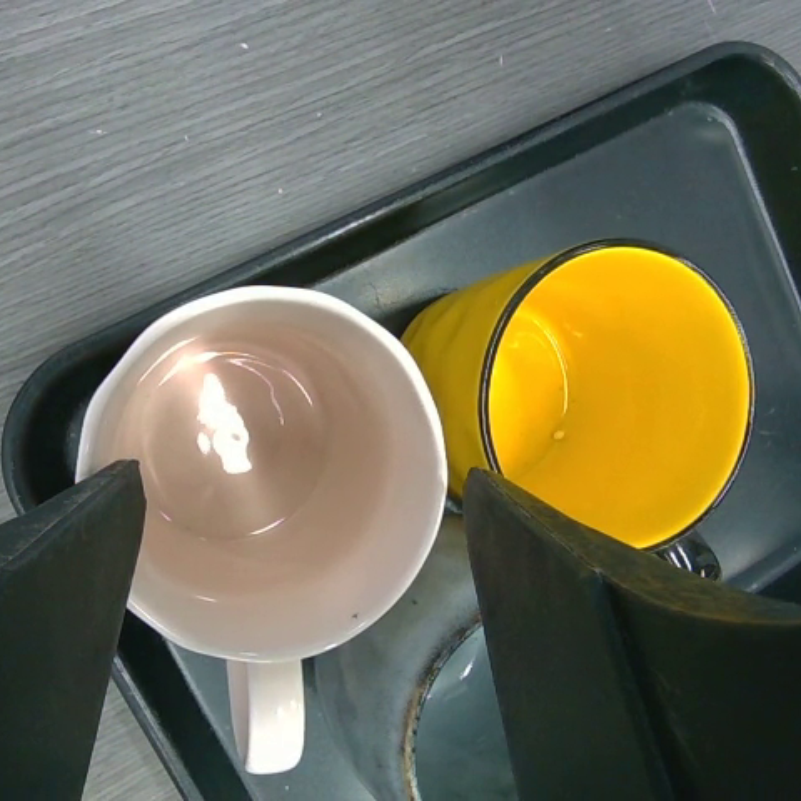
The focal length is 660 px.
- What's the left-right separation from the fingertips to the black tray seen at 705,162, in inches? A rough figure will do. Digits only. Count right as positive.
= 7
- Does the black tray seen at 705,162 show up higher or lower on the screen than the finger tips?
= higher
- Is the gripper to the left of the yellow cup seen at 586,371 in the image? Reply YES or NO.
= YES
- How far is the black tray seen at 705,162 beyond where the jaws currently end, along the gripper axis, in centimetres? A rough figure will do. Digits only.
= 18
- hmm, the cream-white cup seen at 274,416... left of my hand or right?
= left
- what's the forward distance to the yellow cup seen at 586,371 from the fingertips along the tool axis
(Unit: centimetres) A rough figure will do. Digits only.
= 9
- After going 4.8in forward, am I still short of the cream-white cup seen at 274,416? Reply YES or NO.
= NO
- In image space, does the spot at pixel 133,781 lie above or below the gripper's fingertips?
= below
